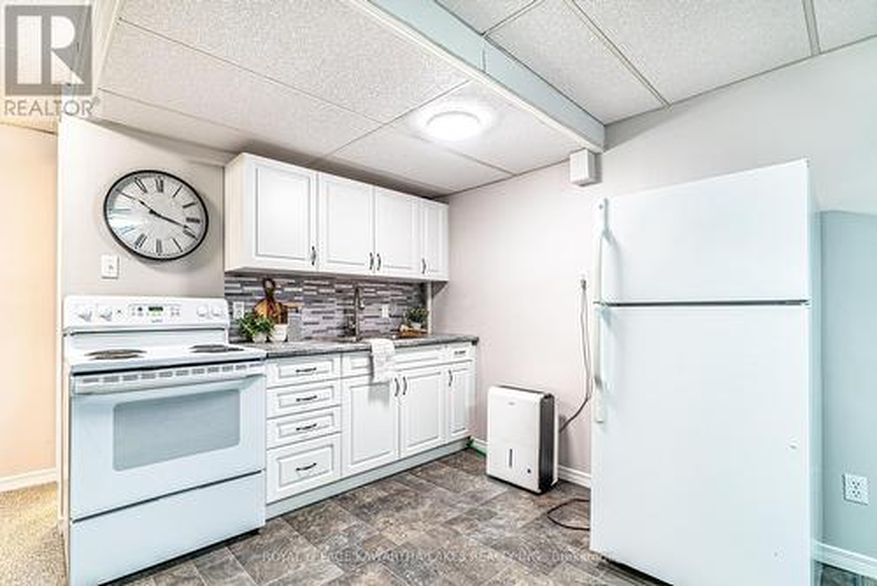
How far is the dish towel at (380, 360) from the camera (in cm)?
275.2
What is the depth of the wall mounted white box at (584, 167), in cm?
267.0
